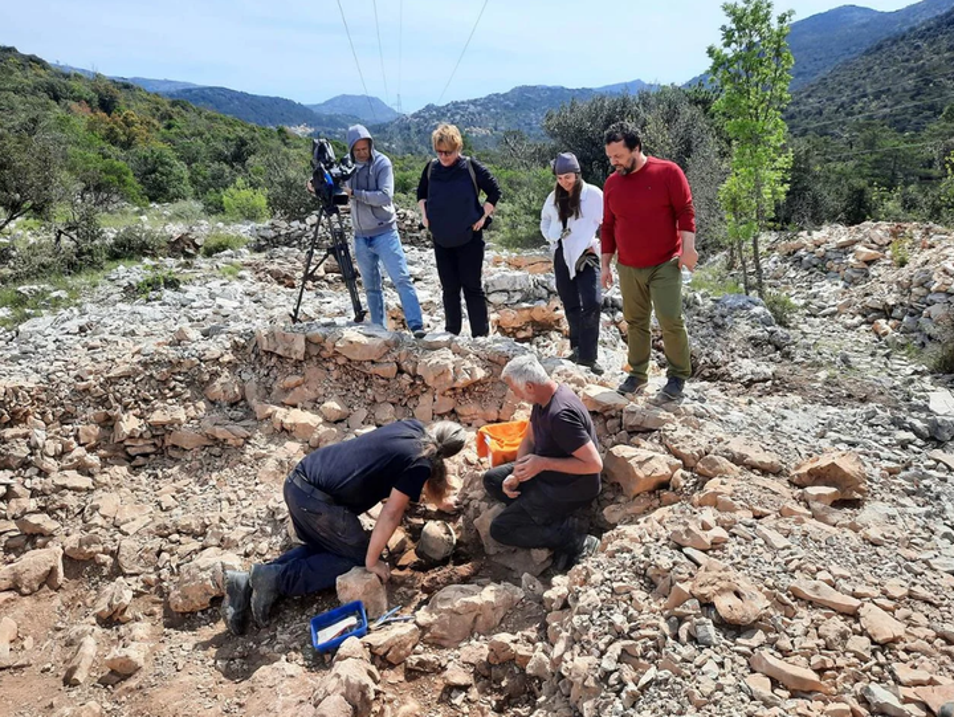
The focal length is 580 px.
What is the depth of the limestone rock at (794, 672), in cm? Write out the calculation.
Edges: (749, 659), (829, 692)
True span ≈ 29.5 cm
Span in the image = √((829 − 749)² + (692 − 659)²) = 87 px
Depth = focal length × true span / span in the image = 580 × 29.5 / 87 = 196.7 cm
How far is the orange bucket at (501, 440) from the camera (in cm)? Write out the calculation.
Edges: (476, 436), (525, 436)
True span ≈ 31.2 cm
Span in the image = 525 − 476 = 49 px
Depth = focal length × true span / span in the image = 580 × 31.2 / 49 = 369.3 cm
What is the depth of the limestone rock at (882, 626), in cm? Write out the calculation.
Edges: (859, 609), (900, 640)
True span ≈ 18.9 cm
Span in the image = √((900 − 859)² + (640 − 609)²) = 51 px
Depth = focal length × true span / span in the image = 580 × 18.9 / 51 = 214.9 cm
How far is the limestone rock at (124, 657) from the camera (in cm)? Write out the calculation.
Edges: (104, 659), (145, 659)
True span ≈ 20.0 cm
Span in the image = 145 − 104 = 41 px
Depth = focal length × true span / span in the image = 580 × 20.0 / 41 = 282.9 cm
